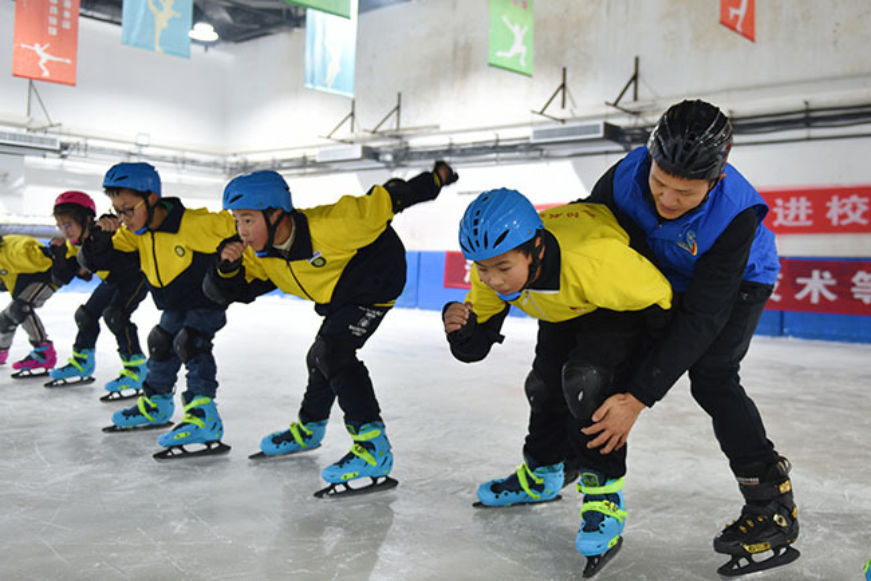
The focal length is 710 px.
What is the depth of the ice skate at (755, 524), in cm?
221.5
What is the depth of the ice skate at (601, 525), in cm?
222.7
